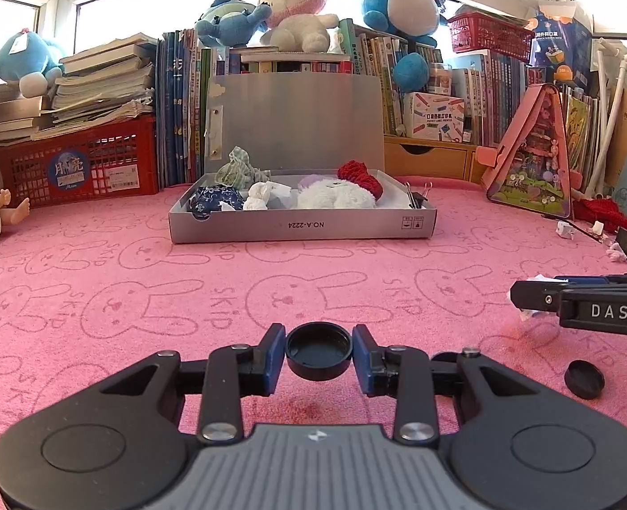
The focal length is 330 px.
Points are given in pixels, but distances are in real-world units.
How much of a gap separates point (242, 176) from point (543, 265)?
40.3cm

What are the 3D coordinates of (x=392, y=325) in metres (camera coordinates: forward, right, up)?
(0.227, 0.055, -0.049)

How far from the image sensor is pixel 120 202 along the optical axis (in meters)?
0.50

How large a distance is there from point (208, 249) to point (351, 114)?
37.8 centimetres

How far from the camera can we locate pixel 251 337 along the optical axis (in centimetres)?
21.2

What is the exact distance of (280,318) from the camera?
9.14 inches

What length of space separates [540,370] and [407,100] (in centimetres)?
58.6

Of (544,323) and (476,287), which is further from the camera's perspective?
(476,287)

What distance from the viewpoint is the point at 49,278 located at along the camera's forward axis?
0.26 metres

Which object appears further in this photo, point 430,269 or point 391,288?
point 430,269

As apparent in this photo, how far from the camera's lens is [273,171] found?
1.777 feet

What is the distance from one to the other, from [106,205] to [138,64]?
0.25 metres

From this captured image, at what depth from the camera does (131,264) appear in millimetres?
296

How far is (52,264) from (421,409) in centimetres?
38.0

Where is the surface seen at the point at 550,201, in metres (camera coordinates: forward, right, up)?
(0.505, 0.442, 0.100)

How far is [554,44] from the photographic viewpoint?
1.878 ft

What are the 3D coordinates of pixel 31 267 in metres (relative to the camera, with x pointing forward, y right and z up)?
(0.277, -0.318, -0.014)

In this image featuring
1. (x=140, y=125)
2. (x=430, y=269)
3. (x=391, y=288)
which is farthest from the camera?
(x=140, y=125)

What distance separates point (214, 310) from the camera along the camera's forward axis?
0.780ft

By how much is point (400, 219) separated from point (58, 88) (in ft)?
2.10

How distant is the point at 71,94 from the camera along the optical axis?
43.7 centimetres

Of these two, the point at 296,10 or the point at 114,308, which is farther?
the point at 296,10

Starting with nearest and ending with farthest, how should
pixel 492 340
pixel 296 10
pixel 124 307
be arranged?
1. pixel 492 340
2. pixel 124 307
3. pixel 296 10
